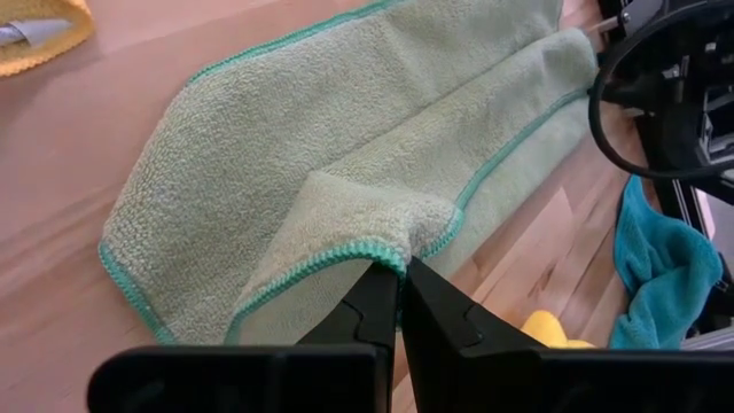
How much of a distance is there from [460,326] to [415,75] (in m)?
0.202

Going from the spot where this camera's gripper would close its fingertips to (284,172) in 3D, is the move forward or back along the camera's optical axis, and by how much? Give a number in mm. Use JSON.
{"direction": "forward", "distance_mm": 73}

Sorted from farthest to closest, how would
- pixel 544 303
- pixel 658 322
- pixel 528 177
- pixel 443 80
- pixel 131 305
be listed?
pixel 658 322 → pixel 544 303 → pixel 528 177 → pixel 443 80 → pixel 131 305

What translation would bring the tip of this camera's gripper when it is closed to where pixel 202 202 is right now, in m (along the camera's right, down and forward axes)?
(-0.081, -0.022, 0.048)

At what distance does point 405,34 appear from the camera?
23.3 centimetres

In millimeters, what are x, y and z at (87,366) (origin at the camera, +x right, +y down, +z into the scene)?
(-106, 59, 138)

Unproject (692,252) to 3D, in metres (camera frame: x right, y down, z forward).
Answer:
(0.348, 0.046, 0.396)

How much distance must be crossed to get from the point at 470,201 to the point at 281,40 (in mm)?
150

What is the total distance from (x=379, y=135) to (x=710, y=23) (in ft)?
1.135

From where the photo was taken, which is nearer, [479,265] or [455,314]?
[455,314]

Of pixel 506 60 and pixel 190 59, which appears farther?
pixel 506 60

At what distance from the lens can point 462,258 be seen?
23.8cm

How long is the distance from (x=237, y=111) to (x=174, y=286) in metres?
0.080

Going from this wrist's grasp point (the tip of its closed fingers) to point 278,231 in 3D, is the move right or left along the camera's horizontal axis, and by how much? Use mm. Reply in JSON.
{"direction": "left", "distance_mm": 53}

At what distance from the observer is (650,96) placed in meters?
0.366

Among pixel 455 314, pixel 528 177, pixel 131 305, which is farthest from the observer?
pixel 528 177

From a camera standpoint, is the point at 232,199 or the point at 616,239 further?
the point at 616,239

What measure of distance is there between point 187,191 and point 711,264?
1.617ft

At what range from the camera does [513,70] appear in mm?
282

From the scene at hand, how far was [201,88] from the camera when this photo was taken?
0.523 feet

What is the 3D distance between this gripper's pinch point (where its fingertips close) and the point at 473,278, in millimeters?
172

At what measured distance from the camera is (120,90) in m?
0.150

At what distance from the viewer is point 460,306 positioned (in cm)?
7.2

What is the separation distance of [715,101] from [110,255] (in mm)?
467

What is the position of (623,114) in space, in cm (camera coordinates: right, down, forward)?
(30.4, -11.5, 44.0)

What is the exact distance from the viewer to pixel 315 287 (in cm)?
18.0

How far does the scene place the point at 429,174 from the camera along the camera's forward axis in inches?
8.92
